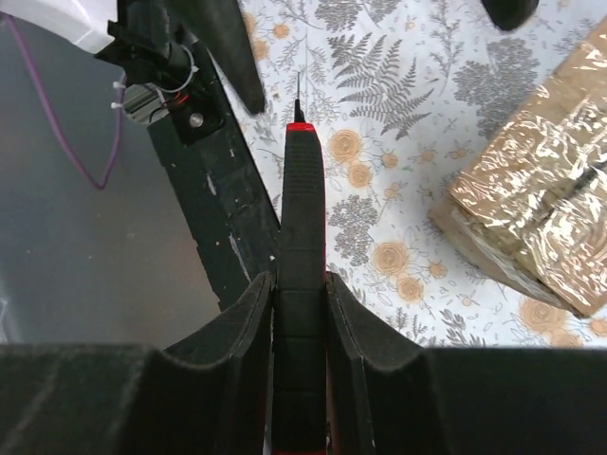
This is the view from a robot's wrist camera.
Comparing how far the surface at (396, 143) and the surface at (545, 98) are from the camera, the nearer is the surface at (545, 98).
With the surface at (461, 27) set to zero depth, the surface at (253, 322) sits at -32.9cm.
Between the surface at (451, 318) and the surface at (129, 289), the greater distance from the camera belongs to the surface at (129, 289).
